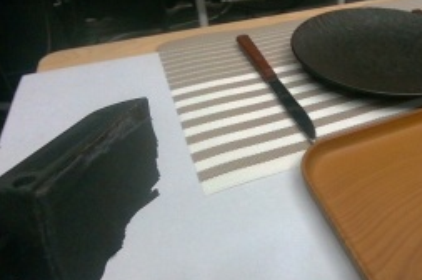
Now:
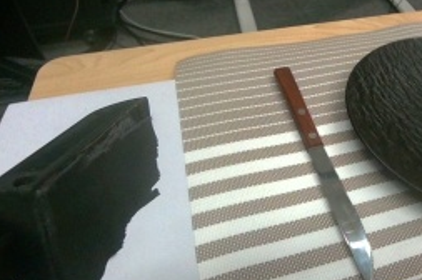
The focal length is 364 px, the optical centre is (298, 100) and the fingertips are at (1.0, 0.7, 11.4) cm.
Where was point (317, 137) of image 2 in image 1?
[272, 71]
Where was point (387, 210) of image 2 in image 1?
[328, 107]
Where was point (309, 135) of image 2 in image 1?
[266, 70]
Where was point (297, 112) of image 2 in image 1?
[256, 59]
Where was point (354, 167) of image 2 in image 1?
[301, 87]
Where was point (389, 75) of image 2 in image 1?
[324, 32]
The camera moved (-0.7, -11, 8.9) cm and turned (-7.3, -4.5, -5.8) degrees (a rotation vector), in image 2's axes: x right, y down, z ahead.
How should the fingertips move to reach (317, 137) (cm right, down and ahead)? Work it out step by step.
Match in image 1: (272, 71)
Lens distortion: small
With the camera's turn undone = (272, 71) rotated by (7.3, 4.5, 5.8) degrees = (306, 23)
Disparity in y = 23 − 137 = -114 px
Pixels from centre = 23 − 100 = -77 px
Depth = (focal length × move down − pixels from centre × move ahead) ÷ disparity = (364 × (-11) − (-77) × 8.9) ÷ (-114) = (-4004 − (-685.3)) ÷ (-114) = -3318.7 ÷ (-114) = 29.1 cm
Right of the camera = (x − centre x) × depth ÷ focal length = (317 − 298) × 29.1 ÷ 364 = 1.5 cm
Down from the camera = (y − centre y) × depth ÷ focal length = (137 − 100) × 29.1 ÷ 364 = 3.0 cm
From the fingertips = (right, down, depth) − fingertips = (1.5, 3.0, 29.1) − (1.0, 0.7, 11.4) = (0.5, 2.3, 17.7) cm
Between the fingers? no
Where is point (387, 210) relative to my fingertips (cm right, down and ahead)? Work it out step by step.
Match in image 1: (328, 107)
Lens distortion: small
With the camera's turn undone = (328, 107) rotated by (7.3, 4.5, 5.8) degrees = (359, 65)
Disparity in y = 65 − 210 = -145 px
Pixels from centre = 65 − 100 = -35 px
Depth = (focal length × move down − pixels from centre × move ahead) ÷ disparity = (364 × (-11) − (-35) × 8.9) ÷ (-145) = (-4004 − (-311.5)) ÷ (-145) = -3692.5 ÷ (-145) = 25.5 cm
Right of the camera ≈ 6.3 cm
Down from the camera ≈ 7.8 cm
From the fingertips = (right, down, depth) − fingertips = (6.3, 7.8, 25.5) − (1.0, 0.7, 11.4) = (5.3, 7.1, 14.1) cm
Between the fingers? no
